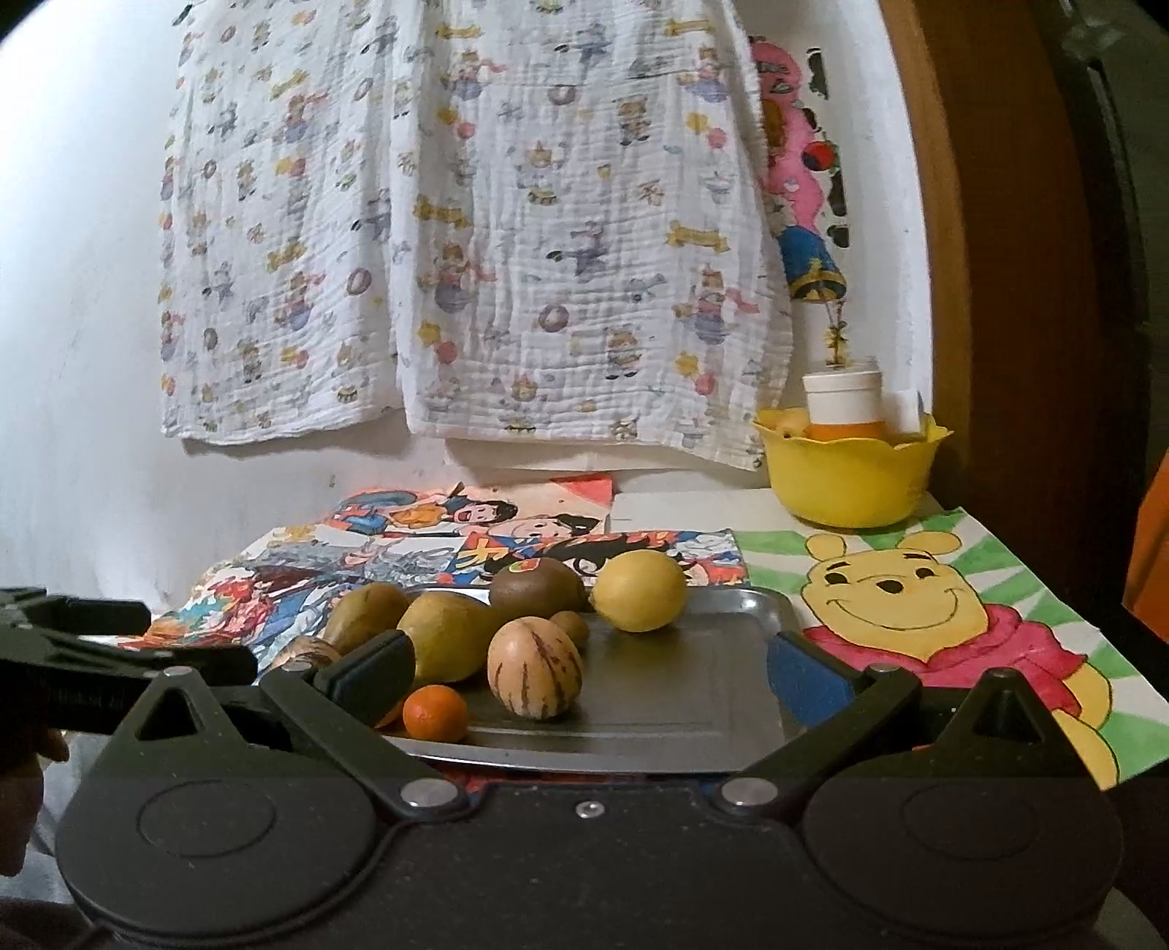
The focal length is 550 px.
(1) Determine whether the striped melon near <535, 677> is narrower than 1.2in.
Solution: Nope
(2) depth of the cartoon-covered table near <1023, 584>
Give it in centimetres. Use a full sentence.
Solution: Relative to the camera, the cartoon-covered table near <1023, 584> sits at a depth of 33.4cm.
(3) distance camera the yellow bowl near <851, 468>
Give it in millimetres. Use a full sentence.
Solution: In this image, the depth of the yellow bowl near <851, 468> is roughly 450mm.
